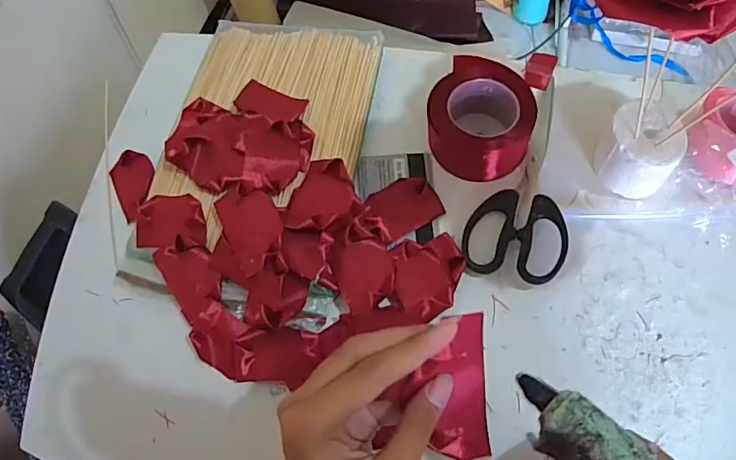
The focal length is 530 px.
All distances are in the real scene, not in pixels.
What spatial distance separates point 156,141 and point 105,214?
75 millimetres

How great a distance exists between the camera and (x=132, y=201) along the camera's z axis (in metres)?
0.381

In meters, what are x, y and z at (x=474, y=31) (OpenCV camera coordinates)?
(0.270, -0.513, 1.277)

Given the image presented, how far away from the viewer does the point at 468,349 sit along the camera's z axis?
224mm

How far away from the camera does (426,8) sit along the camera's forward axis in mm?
1305

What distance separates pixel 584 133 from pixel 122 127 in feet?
1.284

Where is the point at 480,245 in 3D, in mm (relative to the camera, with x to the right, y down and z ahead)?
(76, 11, 351)

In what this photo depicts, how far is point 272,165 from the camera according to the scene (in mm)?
371

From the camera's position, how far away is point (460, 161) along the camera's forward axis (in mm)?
366

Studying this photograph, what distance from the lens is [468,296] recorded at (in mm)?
345

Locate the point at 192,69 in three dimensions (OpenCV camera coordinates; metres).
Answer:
(-0.162, -0.138, 0.441)

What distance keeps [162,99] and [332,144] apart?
171 mm

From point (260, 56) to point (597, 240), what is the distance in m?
0.303

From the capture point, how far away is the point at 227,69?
413 mm

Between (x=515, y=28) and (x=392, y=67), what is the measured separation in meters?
1.032

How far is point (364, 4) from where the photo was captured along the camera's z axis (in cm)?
129.1

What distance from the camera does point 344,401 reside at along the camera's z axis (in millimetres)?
204
